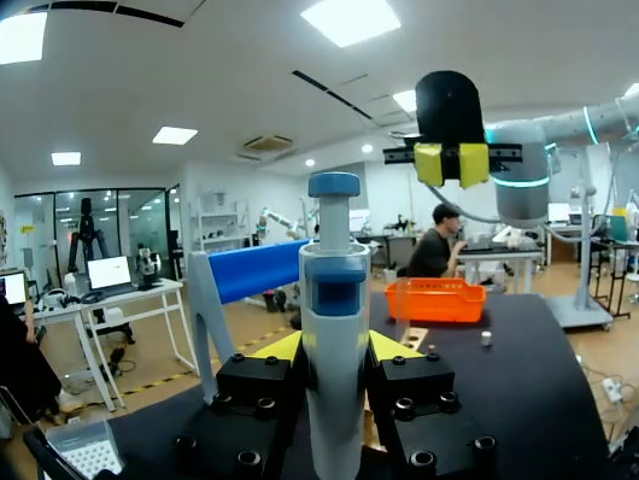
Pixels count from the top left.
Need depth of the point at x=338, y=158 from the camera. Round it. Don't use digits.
eighteen feet
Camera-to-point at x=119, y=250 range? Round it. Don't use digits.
fourteen feet
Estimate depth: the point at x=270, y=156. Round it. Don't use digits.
seventeen feet
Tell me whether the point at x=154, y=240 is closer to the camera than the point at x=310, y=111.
no
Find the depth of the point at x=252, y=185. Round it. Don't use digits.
eighteen feet
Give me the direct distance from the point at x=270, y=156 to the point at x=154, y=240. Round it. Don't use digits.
eleven feet
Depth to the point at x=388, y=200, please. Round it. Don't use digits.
nineteen feet
